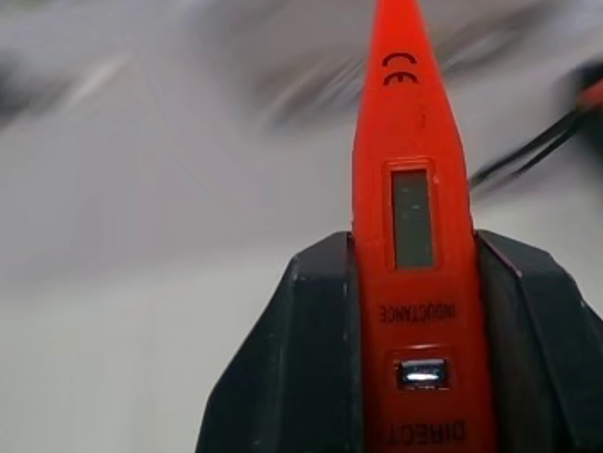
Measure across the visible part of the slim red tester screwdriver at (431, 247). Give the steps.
Physical size ≈ 1.5 cm
Edges: (356, 249), (474, 246)
Apparent size = √((474 - 356)² + (249 - 246)²) = 118 px
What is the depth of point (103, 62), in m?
0.417
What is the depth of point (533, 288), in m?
0.074
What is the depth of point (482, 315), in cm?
8.2
